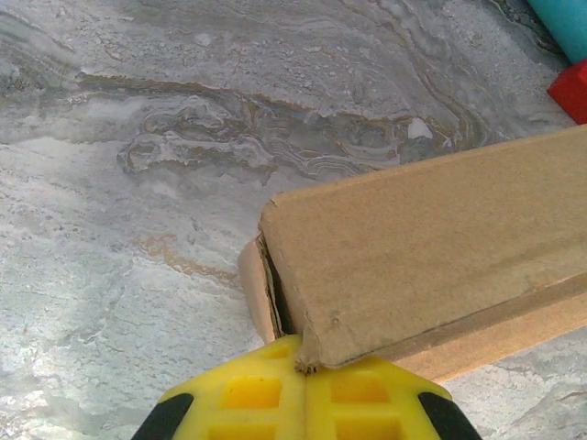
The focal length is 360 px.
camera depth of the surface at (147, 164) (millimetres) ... 244
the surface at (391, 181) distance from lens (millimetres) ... 110
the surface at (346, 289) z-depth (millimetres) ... 86
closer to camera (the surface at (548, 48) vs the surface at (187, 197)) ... surface at (187, 197)
